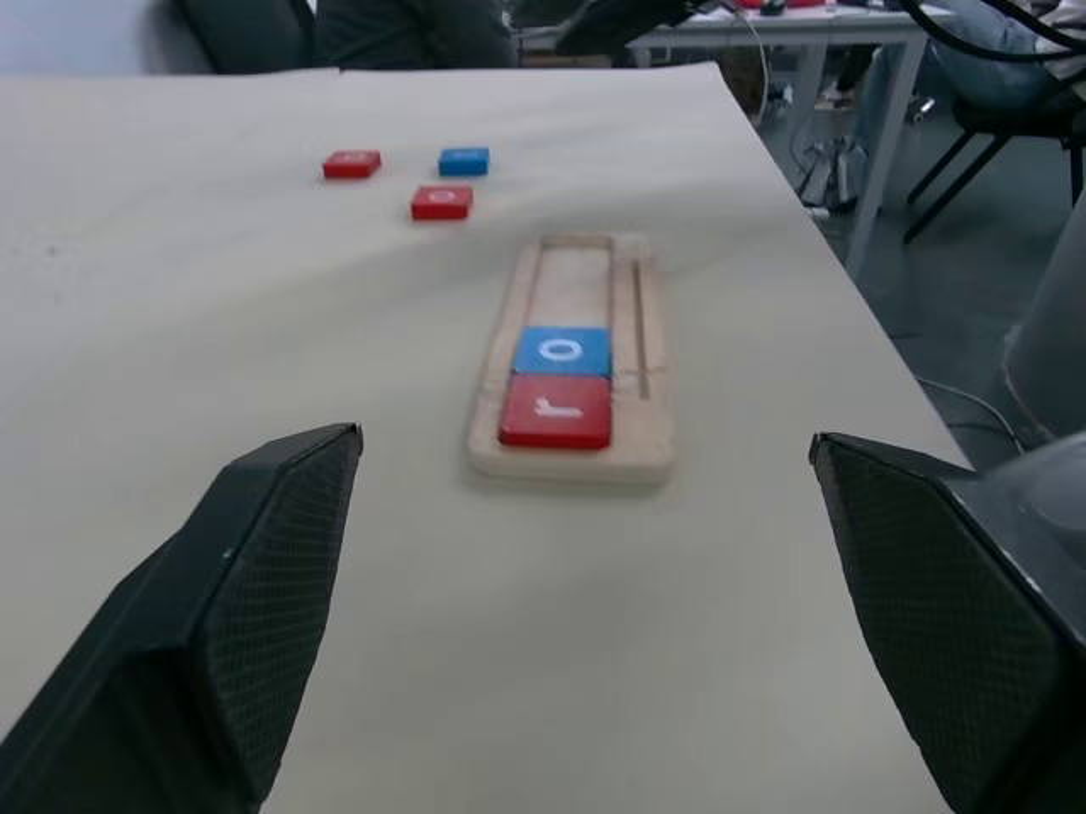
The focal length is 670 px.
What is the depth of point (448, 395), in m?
0.220
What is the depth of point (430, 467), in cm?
19.4
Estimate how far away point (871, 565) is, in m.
0.087
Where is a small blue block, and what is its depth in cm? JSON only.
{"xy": [462, 161], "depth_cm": 38.9}
